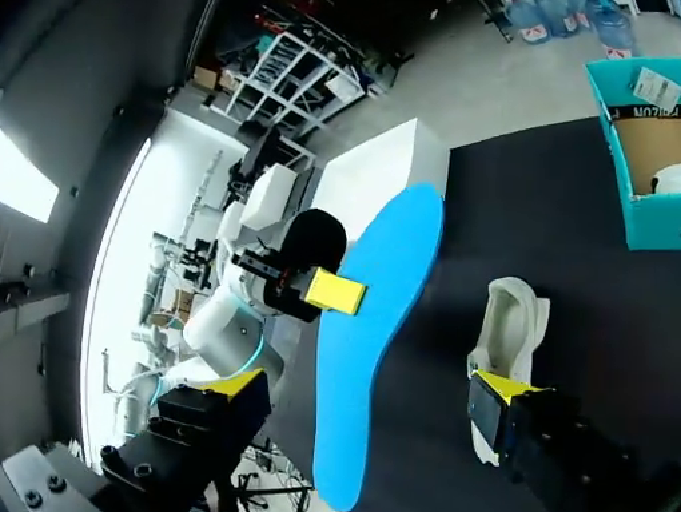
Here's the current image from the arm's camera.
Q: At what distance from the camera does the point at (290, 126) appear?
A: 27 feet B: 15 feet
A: B
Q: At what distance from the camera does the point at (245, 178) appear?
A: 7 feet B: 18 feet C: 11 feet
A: C
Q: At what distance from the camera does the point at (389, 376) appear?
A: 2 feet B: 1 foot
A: A
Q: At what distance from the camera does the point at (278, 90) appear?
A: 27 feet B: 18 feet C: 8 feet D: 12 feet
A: D
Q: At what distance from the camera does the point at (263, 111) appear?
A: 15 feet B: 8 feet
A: A
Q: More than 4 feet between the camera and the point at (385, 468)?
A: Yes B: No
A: B
